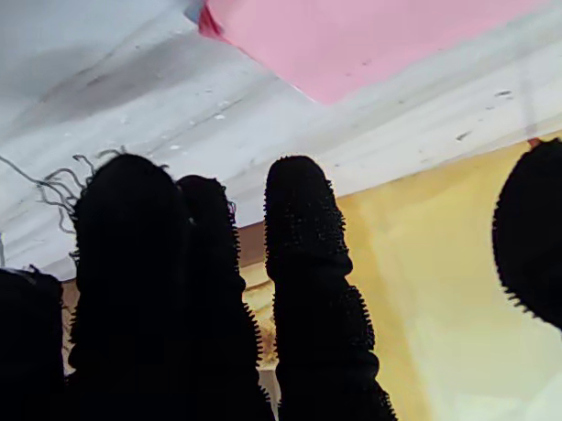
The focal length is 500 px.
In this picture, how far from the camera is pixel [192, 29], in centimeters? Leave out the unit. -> 14.6
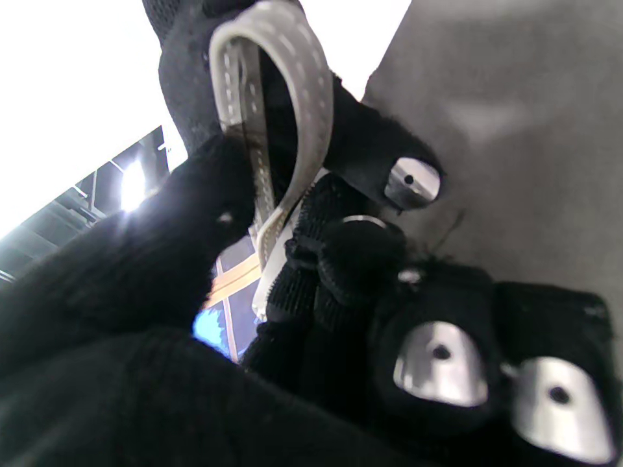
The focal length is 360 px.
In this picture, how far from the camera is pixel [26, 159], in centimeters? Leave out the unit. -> 100.5
